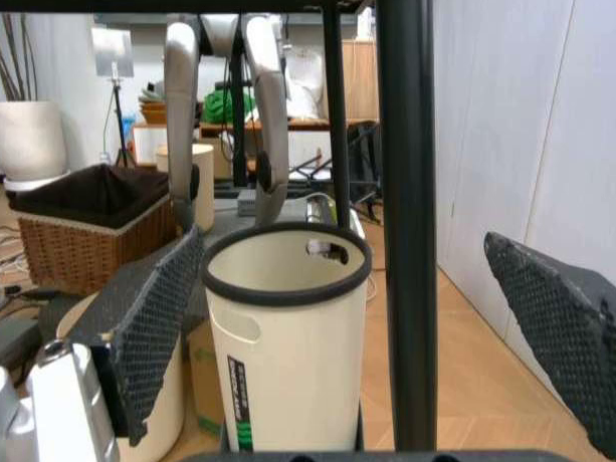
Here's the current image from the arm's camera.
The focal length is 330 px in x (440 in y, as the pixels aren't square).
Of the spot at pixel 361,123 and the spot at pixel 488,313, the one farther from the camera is the spot at pixel 361,123.
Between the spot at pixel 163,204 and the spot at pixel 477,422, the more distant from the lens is the spot at pixel 163,204.
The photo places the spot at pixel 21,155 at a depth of 2.190 meters.
